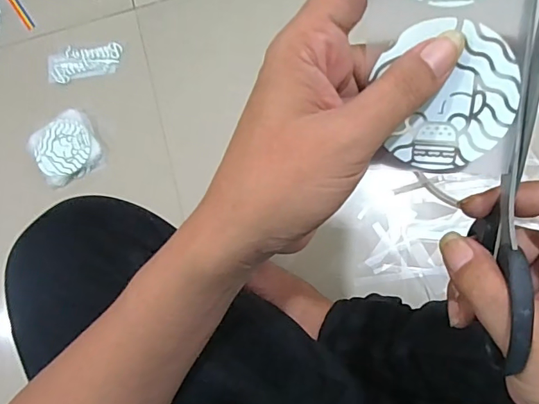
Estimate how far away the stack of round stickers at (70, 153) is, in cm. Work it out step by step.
Edge pixels: (36, 164), (94, 132)
Physical size ≈ 8.9 cm
Apparent size = sqrt((94 - 36)^2 + (164 - 132)^2) = 66 px
Focal length ≈ 470 px
Depth = focal length * physical size / apparent size = 470 * 8.9 / 66 = 63.4 cm
